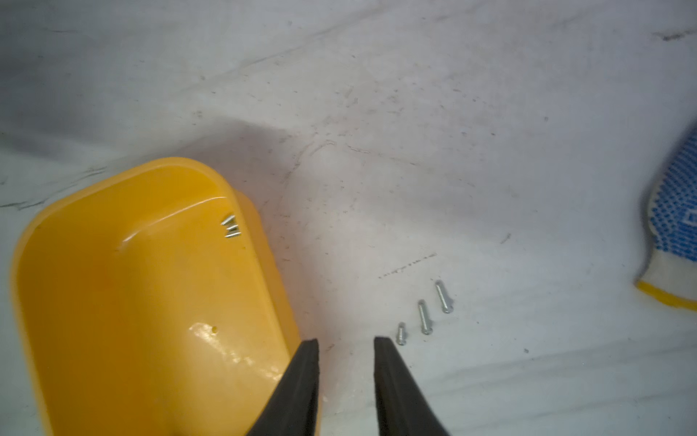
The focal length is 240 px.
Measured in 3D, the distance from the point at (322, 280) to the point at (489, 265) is 14.8 cm.
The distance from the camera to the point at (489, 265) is 21.6 cm.
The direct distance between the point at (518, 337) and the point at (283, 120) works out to 27.7 cm.
